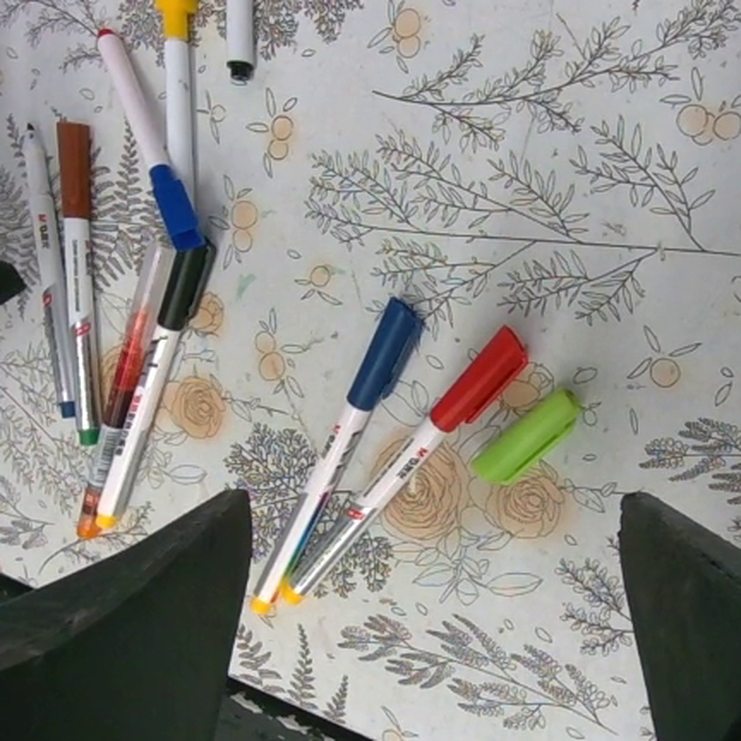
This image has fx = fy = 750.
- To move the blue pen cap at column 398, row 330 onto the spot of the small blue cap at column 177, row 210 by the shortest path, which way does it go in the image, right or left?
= left
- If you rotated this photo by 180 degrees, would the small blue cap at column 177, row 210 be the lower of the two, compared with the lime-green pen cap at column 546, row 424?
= yes
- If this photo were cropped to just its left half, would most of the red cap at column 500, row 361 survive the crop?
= no
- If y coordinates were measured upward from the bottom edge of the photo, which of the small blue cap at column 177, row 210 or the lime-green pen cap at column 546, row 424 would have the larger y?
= the small blue cap
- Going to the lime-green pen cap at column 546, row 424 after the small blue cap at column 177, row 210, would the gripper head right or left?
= right
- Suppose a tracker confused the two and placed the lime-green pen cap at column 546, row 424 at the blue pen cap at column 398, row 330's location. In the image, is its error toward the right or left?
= left
